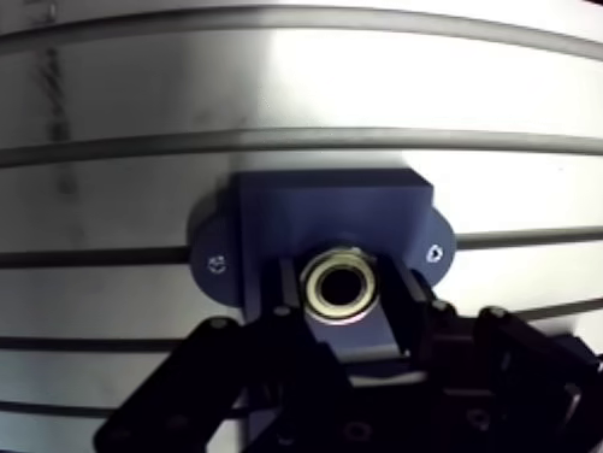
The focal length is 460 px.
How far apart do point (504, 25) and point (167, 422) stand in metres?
0.20

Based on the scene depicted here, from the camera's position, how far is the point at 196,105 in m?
0.17

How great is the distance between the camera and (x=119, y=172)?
0.18 meters

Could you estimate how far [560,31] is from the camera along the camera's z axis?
18.1 centimetres

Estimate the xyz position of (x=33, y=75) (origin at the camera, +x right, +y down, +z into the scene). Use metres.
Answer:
(-0.108, -0.063, 0.158)

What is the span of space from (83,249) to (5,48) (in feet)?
0.33

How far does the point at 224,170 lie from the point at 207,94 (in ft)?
0.10

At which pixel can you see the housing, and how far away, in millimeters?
(330, 217), 175 millimeters

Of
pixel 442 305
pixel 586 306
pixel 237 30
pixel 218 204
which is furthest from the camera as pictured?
pixel 586 306

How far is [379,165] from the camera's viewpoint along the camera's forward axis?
19.5 cm

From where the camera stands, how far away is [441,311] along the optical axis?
136mm

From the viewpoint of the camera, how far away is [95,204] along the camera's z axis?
0.18 meters

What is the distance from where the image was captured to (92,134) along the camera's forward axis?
17.2 centimetres

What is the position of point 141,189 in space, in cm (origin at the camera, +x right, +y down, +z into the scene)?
(-6.6, -1.5, 18.4)

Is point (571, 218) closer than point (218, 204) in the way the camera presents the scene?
No

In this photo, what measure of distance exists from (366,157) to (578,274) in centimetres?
15.5

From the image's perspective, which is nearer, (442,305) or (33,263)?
(442,305)

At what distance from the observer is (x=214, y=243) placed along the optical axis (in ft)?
0.62
